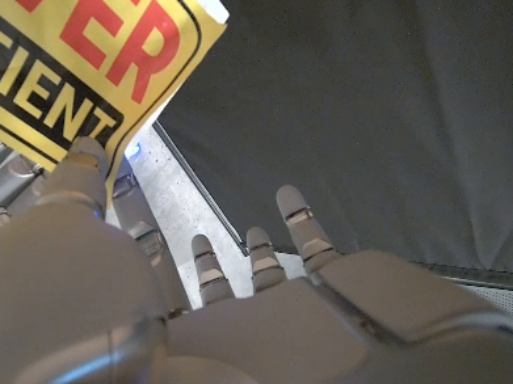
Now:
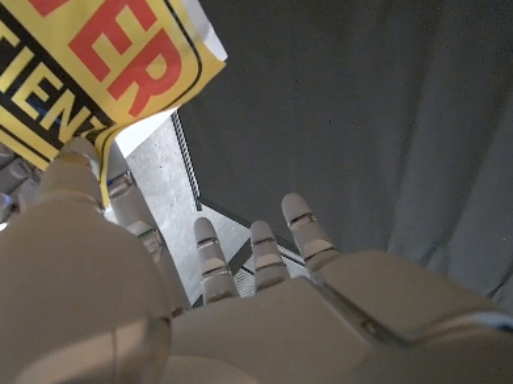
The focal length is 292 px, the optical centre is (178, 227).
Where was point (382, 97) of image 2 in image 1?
[387, 75]
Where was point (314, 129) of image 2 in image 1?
[329, 133]
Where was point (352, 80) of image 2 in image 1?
[347, 73]
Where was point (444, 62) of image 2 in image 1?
[437, 14]
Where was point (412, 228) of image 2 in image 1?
[490, 189]
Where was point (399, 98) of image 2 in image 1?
[406, 68]
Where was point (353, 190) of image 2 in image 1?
[399, 175]
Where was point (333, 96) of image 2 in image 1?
[335, 95]
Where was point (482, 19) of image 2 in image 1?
out of view
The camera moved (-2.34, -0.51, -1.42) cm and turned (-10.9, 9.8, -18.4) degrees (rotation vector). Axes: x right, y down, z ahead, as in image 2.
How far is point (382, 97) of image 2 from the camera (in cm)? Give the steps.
In image 1: (387, 75)
Lens distortion: small, but non-square pixels can throw off triangulation
Estimated depth ≈ 45.0 cm
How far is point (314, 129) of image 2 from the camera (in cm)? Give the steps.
In image 1: (329, 133)
Lens distortion: small, but non-square pixels can throw off triangulation
Estimated depth ≈ 56.3 cm
